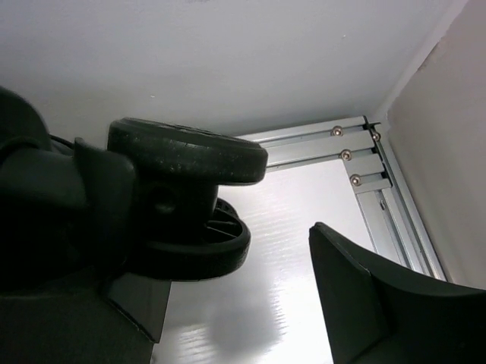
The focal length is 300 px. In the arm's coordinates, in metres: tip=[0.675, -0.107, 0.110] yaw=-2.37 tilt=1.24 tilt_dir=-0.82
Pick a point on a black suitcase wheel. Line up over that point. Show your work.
Black suitcase wheel: pixel (186, 152)
Where the gripper would land: (242, 232)
Offset right in the image ≈ -0.018 m
Offset up in the image ≈ 0.005 m
Image right, in the arm's axes = (cos(yaw), sin(yaw)) = (cos(-2.37), sin(-2.37)) = (-0.717, -0.697)
Image up, in the arm's axes = (-sin(yaw), cos(yaw)) = (0.697, -0.717)
Move = offset right × image right + offset up × image up = -0.018 × (-0.717, -0.697) + 0.005 × (0.697, -0.717) = (0.016, 0.009) m
Target = tip + move = (0.675, -0.107) + (0.016, 0.009) = (0.691, -0.098) m
Length of the move = √(0.016² + 0.009²) = 0.018 m
Already lined up (within 0.02 m)? 0.018 < 0.02, so yes
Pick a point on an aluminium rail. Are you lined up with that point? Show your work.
Aluminium rail: pixel (357, 158)
Where the gripper would land: (242, 232)
Offset right in the image ≈ 0.131 m
Offset up in the image ≈ 0.116 m
Image right, in the arm's axes = (cos(yaw), sin(yaw)) = (cos(-2.37), sin(-2.37)) = (-0.717, -0.697)
Image up, in the arm's axes = (-sin(yaw), cos(yaw)) = (0.697, -0.717)
Move = offset right × image right + offset up × image up = 0.131 × (-0.717, -0.697) + 0.116 × (0.697, -0.717) = (-0.013, -0.174) m
Target = tip + move = (0.675, -0.107) + (-0.013, -0.174) = (0.662, -0.281) m
Length of the move = √((-0.013)² + (-0.174)²) = 0.174 m
Lined up (within 0.02 m)? 0.174 ≥ 0.02, so no
